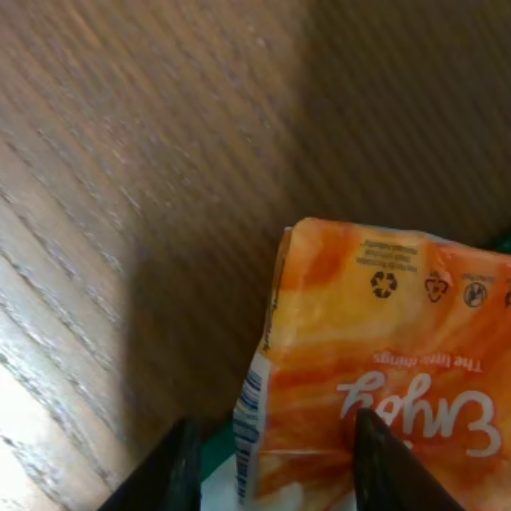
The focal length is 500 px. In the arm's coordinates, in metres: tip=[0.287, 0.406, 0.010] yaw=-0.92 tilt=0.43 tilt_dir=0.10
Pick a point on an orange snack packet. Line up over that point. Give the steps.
Orange snack packet: pixel (414, 318)
Going straight down, the gripper lands at: (266, 459)
Error right in the image ≈ 0.023 m
Error up in the image ≈ 0.028 m
Image right, in the arm's axes = (cos(yaw), sin(yaw)) = (cos(-0.92), sin(-0.92)) = (0.606, -0.796)
Image up, in the arm's axes = (-sin(yaw), cos(yaw)) = (0.796, 0.606)
Move = error right * image right + error up * image up = 0.023 * (0.606, -0.796) + 0.028 * (0.796, 0.606) = (0.036, -0.001) m
Goal = tip + move = (0.287, 0.406) + (0.036, -0.001) = (0.323, 0.405) m
Distance to move = sqrt(0.036^2 + (-0.001)^2) = 0.036 m
Lined up before moving (within 0.02 m)? 0.036 >= 0.02, so no
